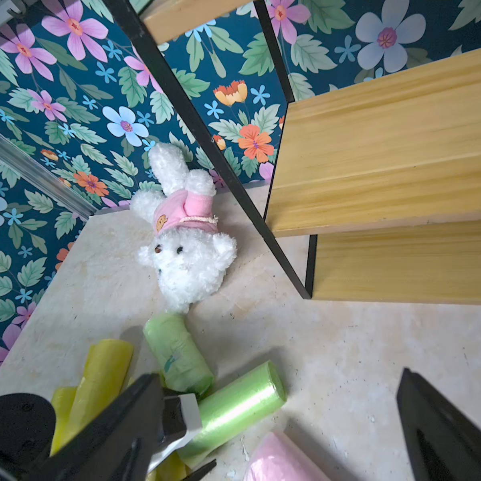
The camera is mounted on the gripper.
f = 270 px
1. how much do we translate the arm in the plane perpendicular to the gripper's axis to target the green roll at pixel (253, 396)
28 millimeters to the left; 202 millimeters down
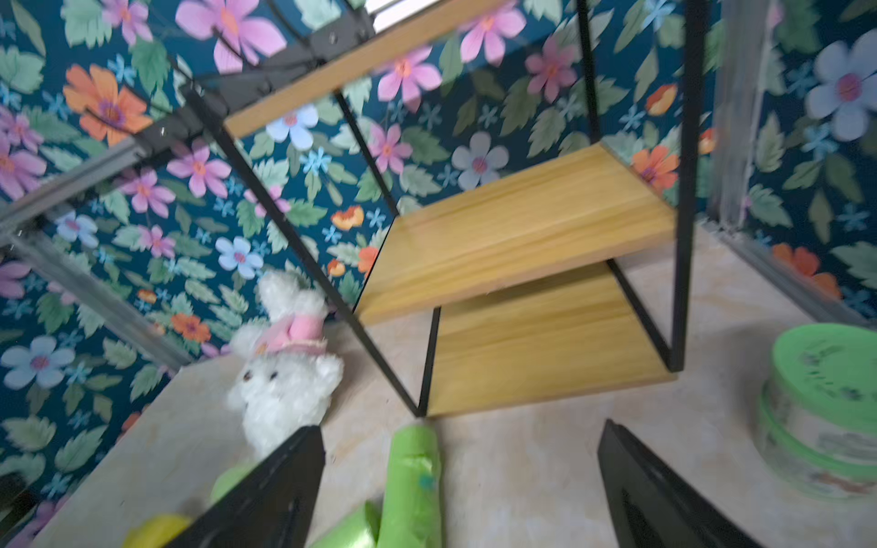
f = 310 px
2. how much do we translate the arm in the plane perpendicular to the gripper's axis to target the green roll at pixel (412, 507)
41 millimeters to the left; 205 millimeters down
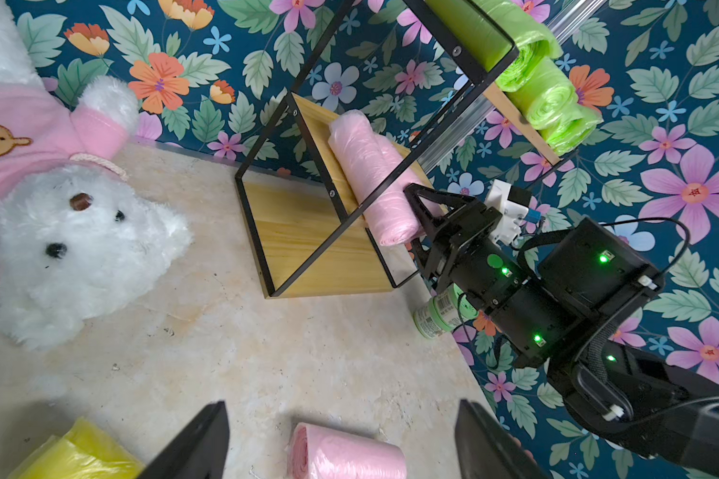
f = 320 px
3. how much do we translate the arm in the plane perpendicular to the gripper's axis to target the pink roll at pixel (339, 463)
8 millimeters to the left; 250 millimeters down
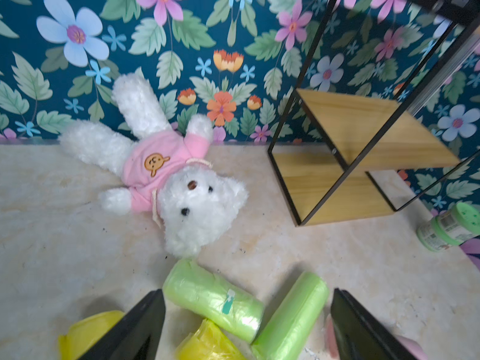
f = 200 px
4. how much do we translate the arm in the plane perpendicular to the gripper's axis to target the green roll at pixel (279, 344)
35 millimeters to the right; 200 millimeters down
